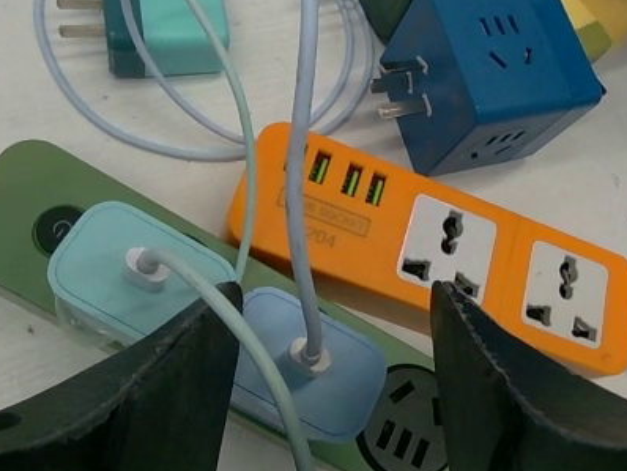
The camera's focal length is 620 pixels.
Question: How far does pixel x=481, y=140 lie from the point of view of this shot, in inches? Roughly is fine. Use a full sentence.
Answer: Looking through the camera, pixel x=481, y=140 is about 9 in away.

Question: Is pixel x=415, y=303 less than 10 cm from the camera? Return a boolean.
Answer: false

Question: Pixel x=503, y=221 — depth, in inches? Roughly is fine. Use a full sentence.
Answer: From where the picture was taken, pixel x=503, y=221 is about 9 in away.

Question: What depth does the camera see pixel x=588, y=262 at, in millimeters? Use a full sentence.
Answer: The estimated depth of pixel x=588, y=262 from the camera is 230 mm.

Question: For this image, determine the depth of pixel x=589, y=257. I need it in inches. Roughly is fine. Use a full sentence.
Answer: From the viewpoint of this photo, pixel x=589, y=257 is 9 in away.

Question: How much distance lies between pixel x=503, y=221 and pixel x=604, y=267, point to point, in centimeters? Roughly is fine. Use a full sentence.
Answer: The vector from pixel x=503, y=221 to pixel x=604, y=267 has a length of 4 cm.

